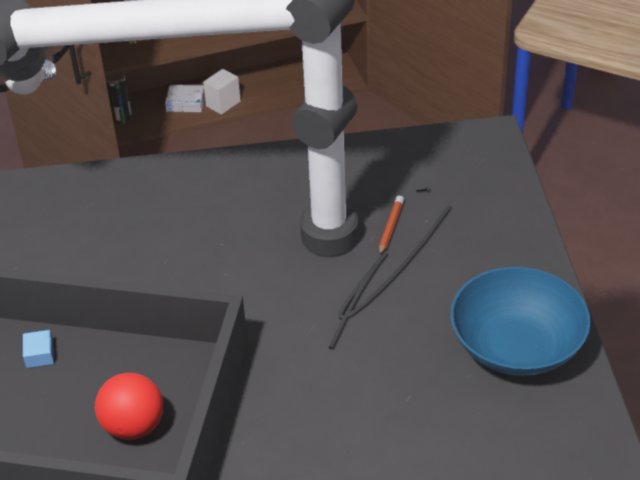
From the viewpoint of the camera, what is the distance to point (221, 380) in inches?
54.99

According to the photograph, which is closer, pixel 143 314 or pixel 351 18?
pixel 143 314

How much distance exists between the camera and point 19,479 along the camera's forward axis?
1324 millimetres

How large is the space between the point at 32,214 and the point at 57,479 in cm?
47.3

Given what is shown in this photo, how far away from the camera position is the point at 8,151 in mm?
3225

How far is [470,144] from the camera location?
1.751m

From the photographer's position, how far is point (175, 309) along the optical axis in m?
1.479

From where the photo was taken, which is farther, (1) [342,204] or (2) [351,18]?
(2) [351,18]

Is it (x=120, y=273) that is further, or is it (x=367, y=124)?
(x=367, y=124)

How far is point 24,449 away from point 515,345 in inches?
21.97

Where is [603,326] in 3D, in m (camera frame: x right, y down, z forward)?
(0.597, 0.182, 2.742)

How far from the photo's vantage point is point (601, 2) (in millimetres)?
2795

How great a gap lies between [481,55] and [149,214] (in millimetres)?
1433

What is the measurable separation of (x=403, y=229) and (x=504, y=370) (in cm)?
28.6

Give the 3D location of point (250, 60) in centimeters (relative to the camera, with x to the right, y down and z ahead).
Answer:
(-18.2, -46.9, 340.8)

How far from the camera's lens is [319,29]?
54.07 inches

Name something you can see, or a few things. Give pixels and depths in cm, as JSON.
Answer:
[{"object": "bowl", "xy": [520, 320], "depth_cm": 151.4}]

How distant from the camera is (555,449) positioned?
4.546 feet
